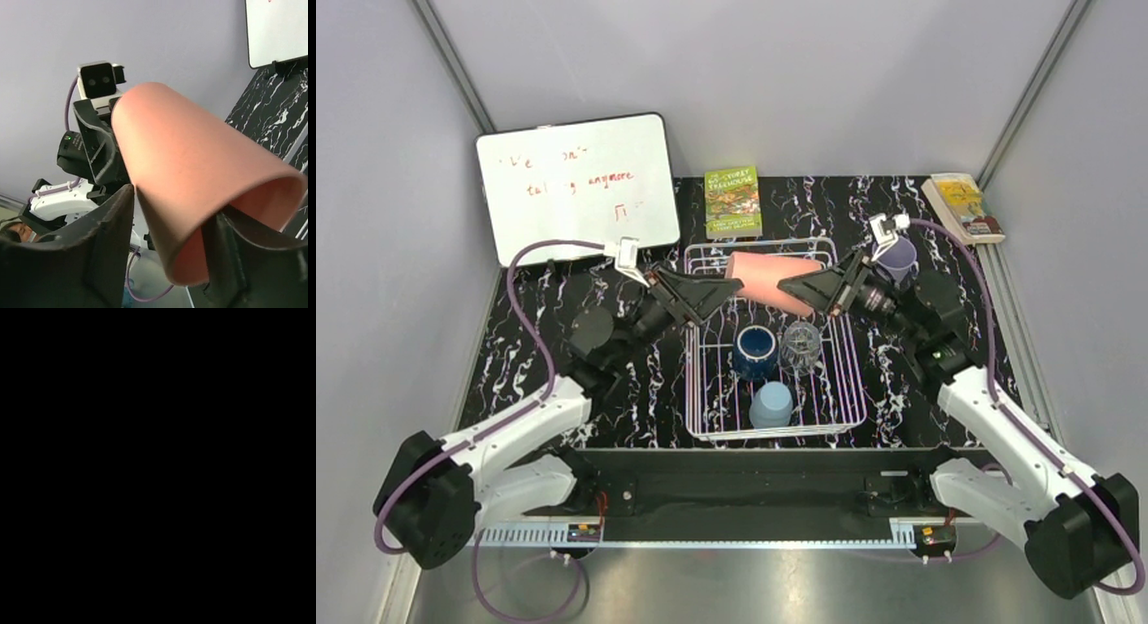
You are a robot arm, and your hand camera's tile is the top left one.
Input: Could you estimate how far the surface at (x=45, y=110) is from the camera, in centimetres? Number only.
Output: 75.0
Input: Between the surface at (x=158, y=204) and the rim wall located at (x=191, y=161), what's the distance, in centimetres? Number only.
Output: 2.6
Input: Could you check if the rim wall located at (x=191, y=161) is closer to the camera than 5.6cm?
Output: Nope
